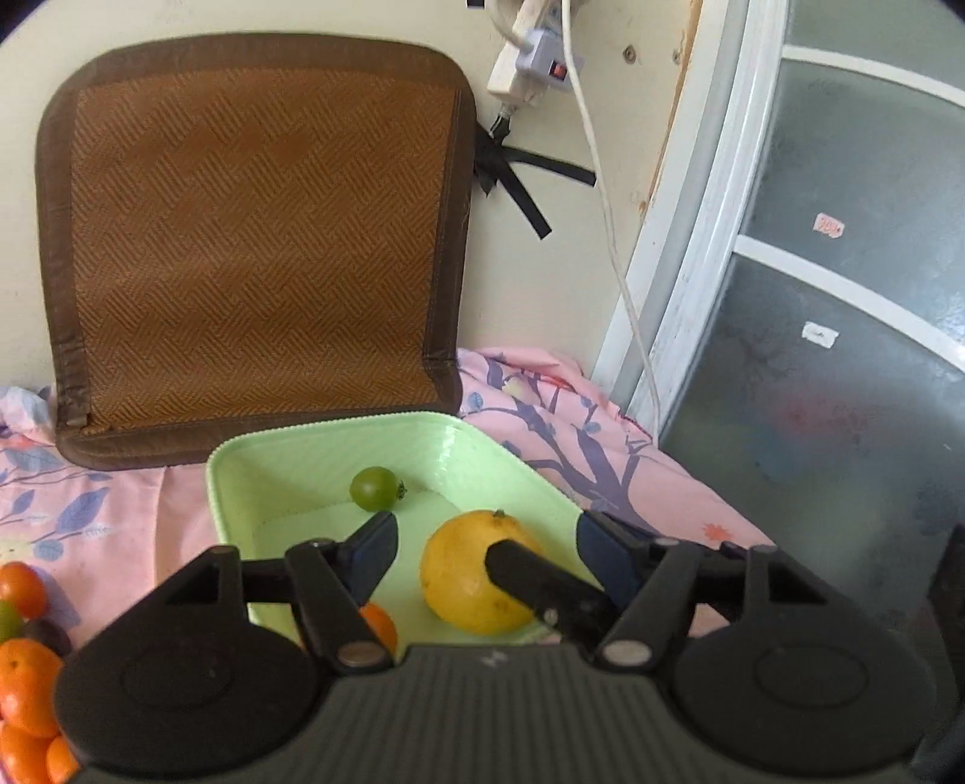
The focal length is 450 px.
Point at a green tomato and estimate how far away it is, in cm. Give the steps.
Location: (377, 488)
Edges: (359, 506), (393, 472)
Span in the image = sqrt((393 - 359)^2 + (506 - 472)^2) = 48 px
Physical span: about 3.0 cm
Depth = focal length * physical span / span in the image = 450 * 3.0 / 48 = 28.1 cm
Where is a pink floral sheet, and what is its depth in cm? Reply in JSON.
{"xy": [604, 467], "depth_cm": 38.5}
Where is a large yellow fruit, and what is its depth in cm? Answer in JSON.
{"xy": [460, 594], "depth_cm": 18.2}
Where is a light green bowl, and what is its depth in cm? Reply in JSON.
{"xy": [276, 485], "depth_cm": 23.9}
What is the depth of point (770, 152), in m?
0.384
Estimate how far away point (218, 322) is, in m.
0.314
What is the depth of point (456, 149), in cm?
34.8
